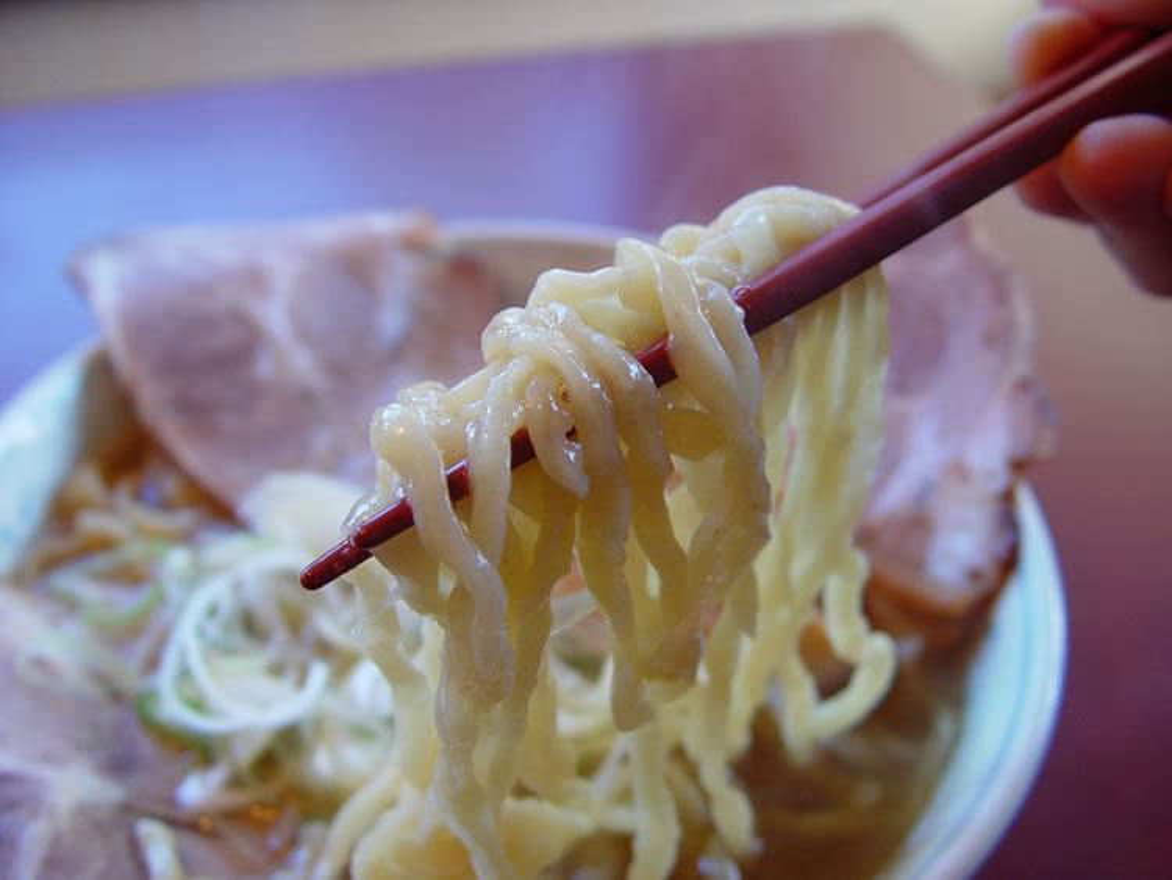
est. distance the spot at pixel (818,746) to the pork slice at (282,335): 5.3 inches
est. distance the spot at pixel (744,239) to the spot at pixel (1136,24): 3.0 inches
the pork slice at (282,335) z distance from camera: 10.8 inches
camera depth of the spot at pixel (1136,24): 8.0 inches
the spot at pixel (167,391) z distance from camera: 10.3 inches
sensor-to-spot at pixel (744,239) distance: 6.9 inches
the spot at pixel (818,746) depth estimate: 8.5 inches
